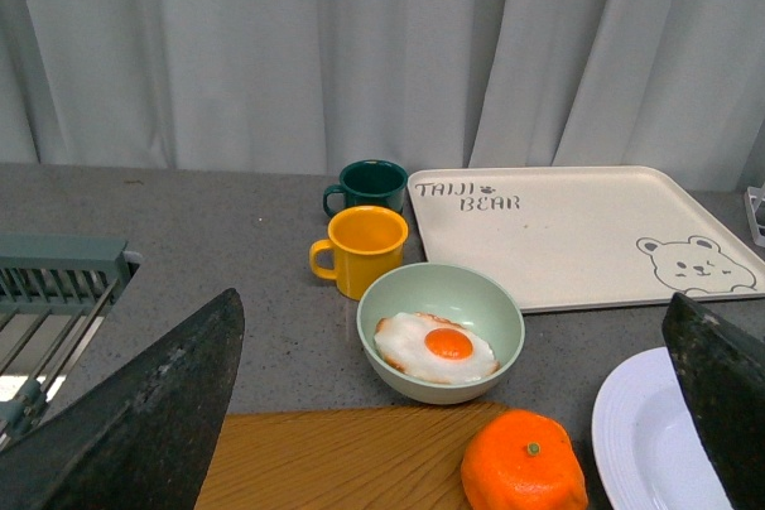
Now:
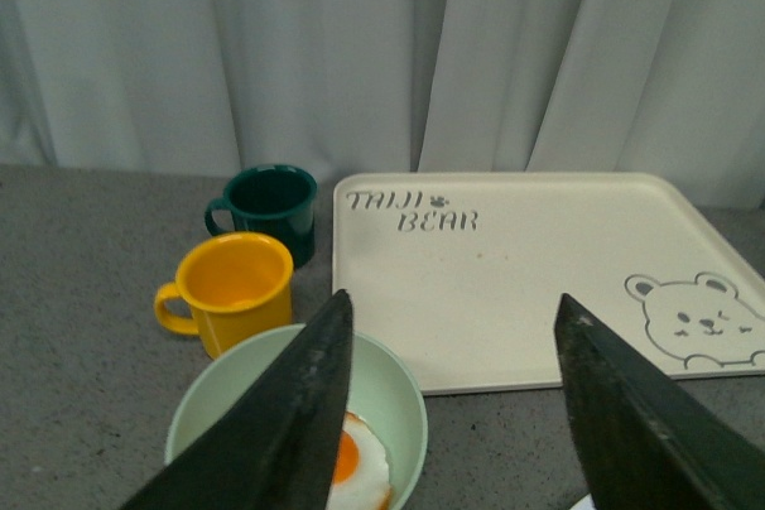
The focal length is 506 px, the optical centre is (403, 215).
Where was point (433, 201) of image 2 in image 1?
[483, 189]
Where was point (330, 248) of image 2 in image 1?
[411, 223]
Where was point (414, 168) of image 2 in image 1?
[466, 164]
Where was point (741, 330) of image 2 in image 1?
[724, 272]
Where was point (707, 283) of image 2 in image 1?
[697, 242]
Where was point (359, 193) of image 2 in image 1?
[424, 185]
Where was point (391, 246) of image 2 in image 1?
[458, 221]
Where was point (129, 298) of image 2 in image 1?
[272, 260]
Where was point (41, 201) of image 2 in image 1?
[177, 195]
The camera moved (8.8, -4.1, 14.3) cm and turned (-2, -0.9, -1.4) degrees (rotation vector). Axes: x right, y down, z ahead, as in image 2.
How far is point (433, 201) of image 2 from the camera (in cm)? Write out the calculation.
Match in image 1: (483, 189)
Lens distortion: small
With the camera's turn undone = (483, 189) rotated by (2, 0.9, 1.4) degrees = (492, 173)
Shift in x = 492 - 433 = 59 px
Pixels from centre = 492 - 403 = 89 px
Depth = (focal length * move right - pixels from centre * move ahead) / shift = (506 * 8.8 - 89 * 14.3) / 59 = (4452.8 - 1272.7) / 59 = 3180.1 / 59 = 53.9 cm
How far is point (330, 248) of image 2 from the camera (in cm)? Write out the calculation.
Match in image 1: (411, 223)
Lens distortion: small
With the camera's turn undone = (411, 223) rotated by (2, 0.9, 1.4) degrees = (419, 206)
Shift in x = 419 - 330 = 89 px
Pixels from centre = 419 - 403 = 16 px
Depth = (focal length * move right - pixels from centre * move ahead) / shift = (506 * 8.8 - 16 * 14.3) / 89 = (4452.8 - 228.8) / 89 = 4224 / 89 = 47.5 cm
